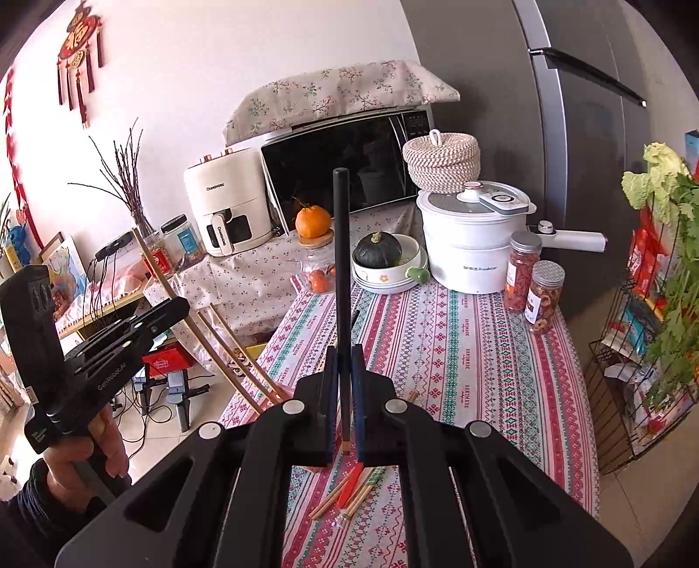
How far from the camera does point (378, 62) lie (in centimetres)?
47.6

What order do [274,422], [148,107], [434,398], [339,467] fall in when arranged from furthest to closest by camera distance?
[148,107]
[434,398]
[339,467]
[274,422]

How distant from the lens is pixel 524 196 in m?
0.41

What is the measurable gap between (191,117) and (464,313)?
103.7cm

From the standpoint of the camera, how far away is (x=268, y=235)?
0.76 m

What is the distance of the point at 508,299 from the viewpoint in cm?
42.8

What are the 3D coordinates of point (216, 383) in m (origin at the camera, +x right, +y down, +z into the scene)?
(-0.475, 0.350, 0.874)

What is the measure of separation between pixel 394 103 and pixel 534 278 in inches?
19.87

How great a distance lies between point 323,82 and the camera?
48.4 centimetres

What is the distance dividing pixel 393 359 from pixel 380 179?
0.47 metres

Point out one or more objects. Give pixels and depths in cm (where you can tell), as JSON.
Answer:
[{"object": "black chopstick", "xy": [342, 262]}, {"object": "red spoon", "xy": [350, 485], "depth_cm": 26.7}]

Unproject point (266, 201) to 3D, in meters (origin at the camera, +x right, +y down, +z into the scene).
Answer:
(-0.230, -0.256, 0.738)

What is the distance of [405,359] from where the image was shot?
0.42 metres

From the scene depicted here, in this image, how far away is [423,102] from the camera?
533 millimetres

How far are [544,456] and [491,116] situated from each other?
2.517ft

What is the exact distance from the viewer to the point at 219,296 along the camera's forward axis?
0.75m

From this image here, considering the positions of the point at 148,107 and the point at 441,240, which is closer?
the point at 441,240

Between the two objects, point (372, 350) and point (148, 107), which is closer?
point (372, 350)
